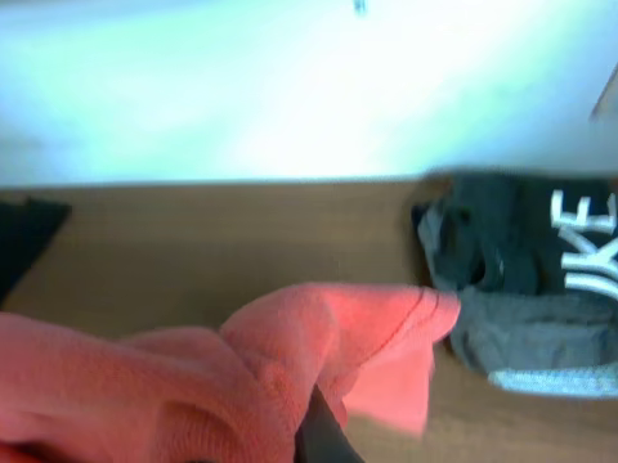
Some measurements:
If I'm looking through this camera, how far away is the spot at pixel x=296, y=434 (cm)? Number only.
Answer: 6
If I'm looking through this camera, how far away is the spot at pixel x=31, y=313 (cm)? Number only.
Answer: 71
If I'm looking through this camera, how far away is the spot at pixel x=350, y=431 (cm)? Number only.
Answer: 56
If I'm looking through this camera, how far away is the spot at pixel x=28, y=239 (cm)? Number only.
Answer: 80
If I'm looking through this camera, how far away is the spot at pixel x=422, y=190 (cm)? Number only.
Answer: 78
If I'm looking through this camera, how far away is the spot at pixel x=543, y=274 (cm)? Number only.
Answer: 57
